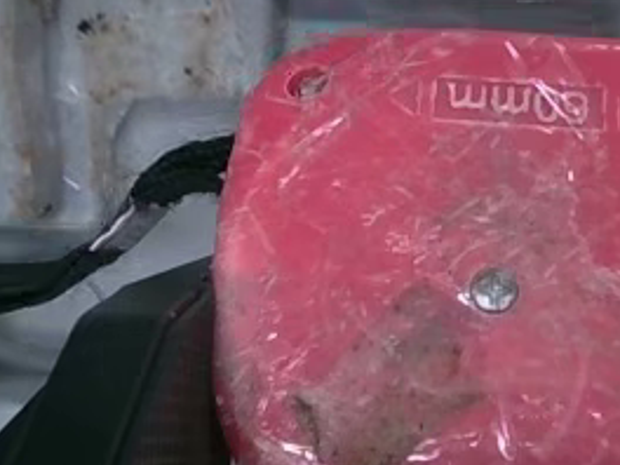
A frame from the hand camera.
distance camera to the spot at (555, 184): 0.09 meters.
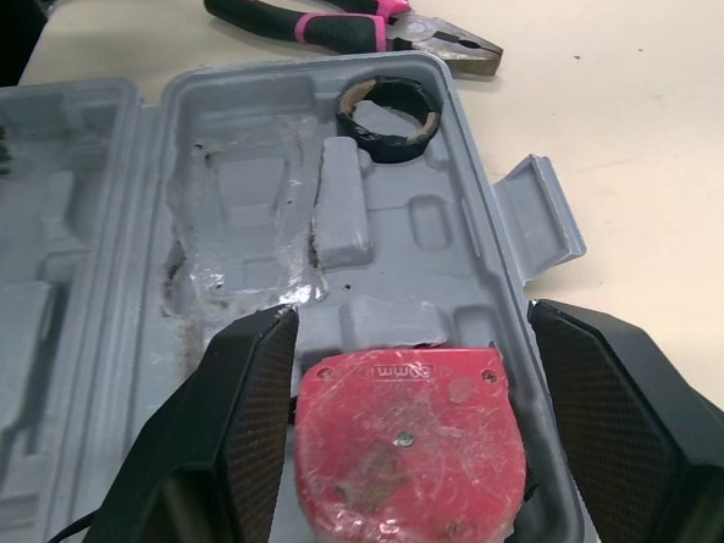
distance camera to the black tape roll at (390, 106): 0.21 meters.
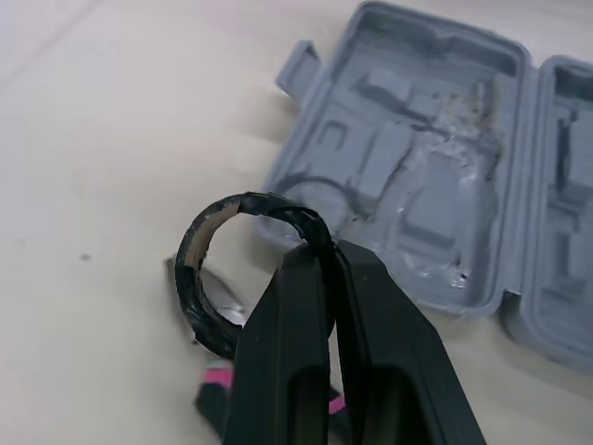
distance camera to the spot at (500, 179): 0.20 meters.
